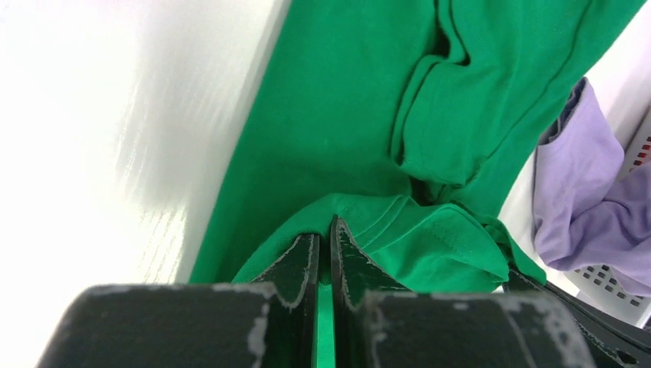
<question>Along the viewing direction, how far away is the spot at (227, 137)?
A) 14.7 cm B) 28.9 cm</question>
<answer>A) 14.7 cm</answer>
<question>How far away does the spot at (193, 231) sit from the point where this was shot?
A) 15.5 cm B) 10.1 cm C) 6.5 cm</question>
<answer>A) 15.5 cm</answer>
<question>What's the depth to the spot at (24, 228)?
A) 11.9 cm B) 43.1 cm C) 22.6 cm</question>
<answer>A) 11.9 cm</answer>
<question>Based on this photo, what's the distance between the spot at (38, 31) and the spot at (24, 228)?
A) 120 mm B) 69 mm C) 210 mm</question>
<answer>B) 69 mm</answer>
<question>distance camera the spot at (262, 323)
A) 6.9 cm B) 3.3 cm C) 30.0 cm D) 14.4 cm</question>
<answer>B) 3.3 cm</answer>
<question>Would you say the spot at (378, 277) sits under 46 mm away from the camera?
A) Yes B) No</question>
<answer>B) No</answer>
